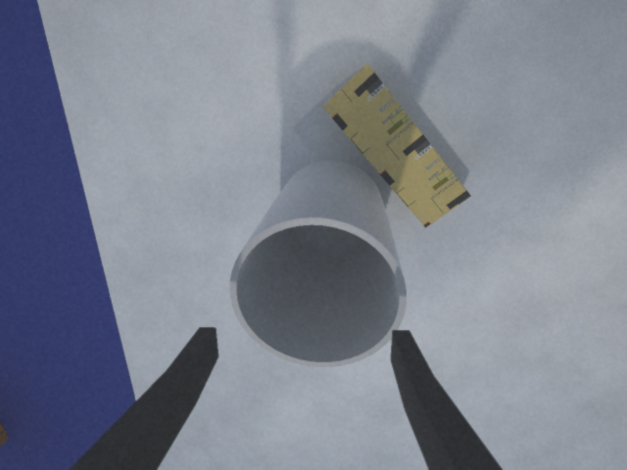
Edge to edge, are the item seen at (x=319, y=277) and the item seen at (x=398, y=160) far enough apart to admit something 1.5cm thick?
No
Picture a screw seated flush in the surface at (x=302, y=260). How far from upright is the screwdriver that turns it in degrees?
89
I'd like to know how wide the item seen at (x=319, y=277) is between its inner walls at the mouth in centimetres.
8.6
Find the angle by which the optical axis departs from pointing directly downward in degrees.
25
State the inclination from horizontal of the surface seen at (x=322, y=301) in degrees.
90
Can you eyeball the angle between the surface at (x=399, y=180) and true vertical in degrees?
90
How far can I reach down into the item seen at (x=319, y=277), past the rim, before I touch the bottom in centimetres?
13.1
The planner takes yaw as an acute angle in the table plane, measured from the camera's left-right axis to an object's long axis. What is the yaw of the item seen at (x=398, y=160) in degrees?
47
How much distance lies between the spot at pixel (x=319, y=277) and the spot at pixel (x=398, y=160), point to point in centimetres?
11.1
